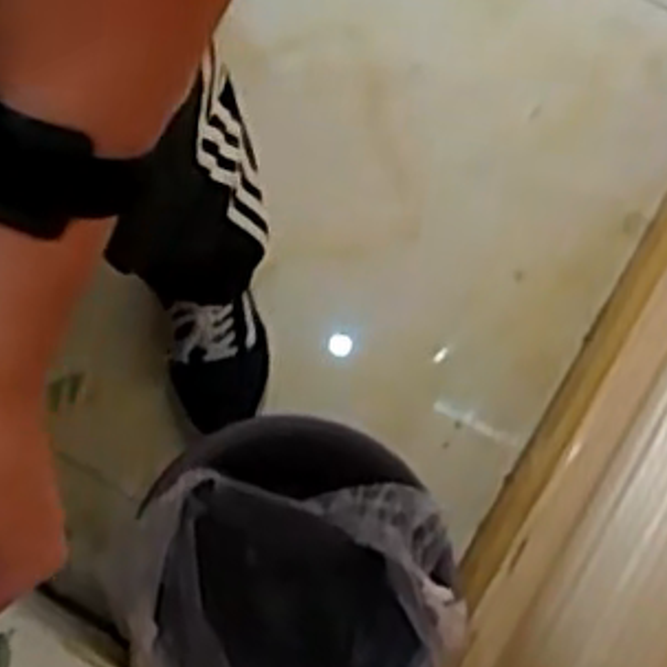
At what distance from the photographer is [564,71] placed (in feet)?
4.75

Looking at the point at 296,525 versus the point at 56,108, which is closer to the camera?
the point at 56,108

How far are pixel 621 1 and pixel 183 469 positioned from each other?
74.9 cm

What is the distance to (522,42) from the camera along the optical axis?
1.46 m

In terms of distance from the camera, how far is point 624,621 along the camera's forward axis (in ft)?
3.37

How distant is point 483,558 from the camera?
4.367ft

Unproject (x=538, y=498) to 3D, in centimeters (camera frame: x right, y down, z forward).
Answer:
(20.2, 16.3, 132.6)

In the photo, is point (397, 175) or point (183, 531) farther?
point (397, 175)

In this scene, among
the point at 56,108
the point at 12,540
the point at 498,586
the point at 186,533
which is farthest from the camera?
the point at 498,586

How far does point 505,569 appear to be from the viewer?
4.253ft

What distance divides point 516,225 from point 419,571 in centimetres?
49.8

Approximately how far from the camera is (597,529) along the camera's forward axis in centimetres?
121.4

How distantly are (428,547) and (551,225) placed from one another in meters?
0.48

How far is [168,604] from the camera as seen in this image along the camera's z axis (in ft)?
3.48

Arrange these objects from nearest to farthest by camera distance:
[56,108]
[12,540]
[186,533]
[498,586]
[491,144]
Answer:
1. [56,108]
2. [12,540]
3. [186,533]
4. [498,586]
5. [491,144]

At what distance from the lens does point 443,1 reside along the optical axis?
150.6 cm

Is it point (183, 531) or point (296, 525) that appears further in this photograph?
point (296, 525)

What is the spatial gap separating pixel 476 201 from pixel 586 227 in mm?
121

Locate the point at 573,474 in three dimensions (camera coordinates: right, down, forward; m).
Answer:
(0.233, 0.137, 1.305)

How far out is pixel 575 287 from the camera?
1.42 meters

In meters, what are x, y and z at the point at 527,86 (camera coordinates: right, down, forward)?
(0.214, -0.274, 1.455)

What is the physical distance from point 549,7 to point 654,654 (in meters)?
0.80

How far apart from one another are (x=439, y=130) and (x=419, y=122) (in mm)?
26
